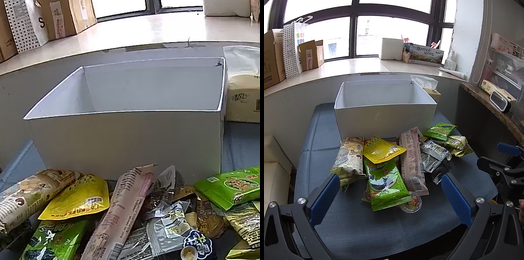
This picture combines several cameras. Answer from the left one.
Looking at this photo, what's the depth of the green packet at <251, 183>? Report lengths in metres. 0.286 m
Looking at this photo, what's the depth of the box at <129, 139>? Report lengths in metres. 0.337 m
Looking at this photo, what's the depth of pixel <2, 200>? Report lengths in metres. 0.293 m
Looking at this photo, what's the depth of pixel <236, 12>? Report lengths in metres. 0.780 m
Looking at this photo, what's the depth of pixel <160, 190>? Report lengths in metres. 0.308 m
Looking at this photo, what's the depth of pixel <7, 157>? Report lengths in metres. 0.902 m
